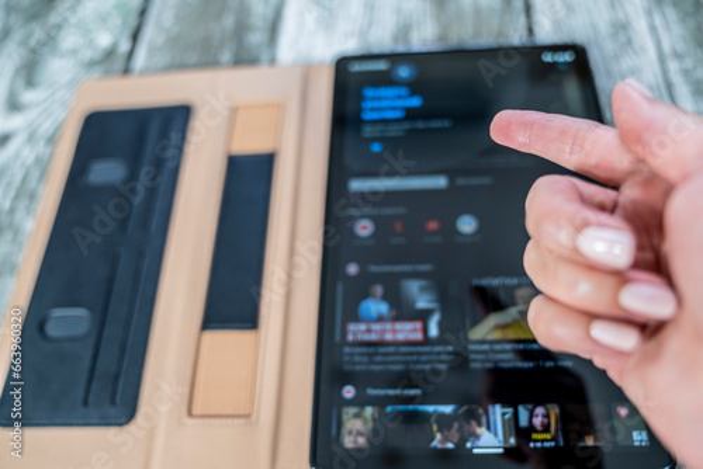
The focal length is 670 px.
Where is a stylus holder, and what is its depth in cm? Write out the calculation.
Position in the image: (236, 268)
Endpoints: (220, 414), (256, 106)
Size in pixels = sqrt((256 - 220)^2 + (414 - 106)^2) = 310 px
Real size ≈ 15.5 cm
Distance = focal length * real size / size in pixels = 670 * 15.5 / 310 = 33.5 cm
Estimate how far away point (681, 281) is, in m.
0.21
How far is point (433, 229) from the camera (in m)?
0.33
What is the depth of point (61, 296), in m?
0.34
